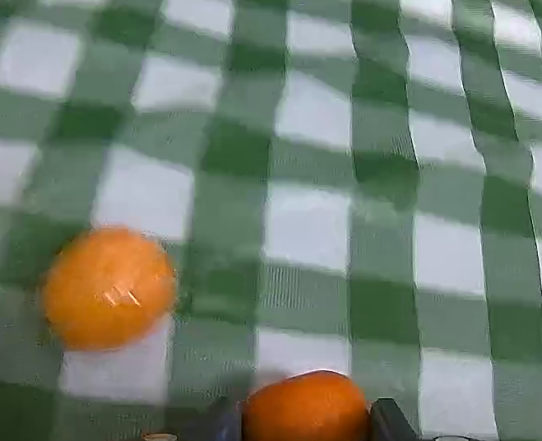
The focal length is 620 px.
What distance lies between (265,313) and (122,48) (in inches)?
5.27

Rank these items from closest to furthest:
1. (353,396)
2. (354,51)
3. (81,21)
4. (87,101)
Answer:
(353,396) → (87,101) → (81,21) → (354,51)

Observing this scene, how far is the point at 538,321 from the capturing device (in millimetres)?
238

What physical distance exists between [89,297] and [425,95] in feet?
0.637

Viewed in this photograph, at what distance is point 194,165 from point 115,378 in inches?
3.42

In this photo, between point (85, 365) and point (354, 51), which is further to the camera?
point (354, 51)

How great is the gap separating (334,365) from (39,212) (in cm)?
11.6

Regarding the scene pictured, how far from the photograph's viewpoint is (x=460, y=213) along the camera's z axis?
256 millimetres

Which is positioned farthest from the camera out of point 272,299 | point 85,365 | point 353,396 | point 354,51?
point 354,51

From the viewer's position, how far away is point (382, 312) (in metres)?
0.223

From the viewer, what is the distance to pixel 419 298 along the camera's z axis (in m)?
0.230

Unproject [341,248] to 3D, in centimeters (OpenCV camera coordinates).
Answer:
(2.7, 1.0, 23.2)

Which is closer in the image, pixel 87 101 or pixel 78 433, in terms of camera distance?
pixel 78 433

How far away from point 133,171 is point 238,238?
0.046 metres

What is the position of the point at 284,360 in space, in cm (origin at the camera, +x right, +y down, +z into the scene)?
(0.4, 4.7, 20.2)

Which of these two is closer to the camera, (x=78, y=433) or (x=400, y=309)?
(x=78, y=433)

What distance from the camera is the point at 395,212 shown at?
9.71 inches

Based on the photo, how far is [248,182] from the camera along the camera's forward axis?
0.235m

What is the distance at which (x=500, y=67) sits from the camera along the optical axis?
323 millimetres

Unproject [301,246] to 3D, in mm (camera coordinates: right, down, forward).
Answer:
(11, 10, 227)

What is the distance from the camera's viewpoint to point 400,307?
22.6 cm

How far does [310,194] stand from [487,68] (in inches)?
5.91

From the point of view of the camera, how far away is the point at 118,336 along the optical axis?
6.92 inches
